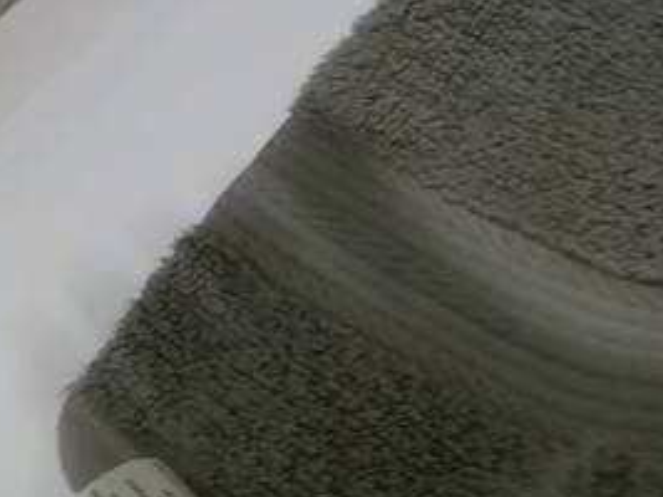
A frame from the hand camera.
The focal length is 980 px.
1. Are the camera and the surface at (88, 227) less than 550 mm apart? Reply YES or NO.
YES
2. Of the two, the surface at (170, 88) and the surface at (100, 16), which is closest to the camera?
The surface at (170, 88)
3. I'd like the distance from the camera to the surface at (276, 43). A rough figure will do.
Approx. 357 mm
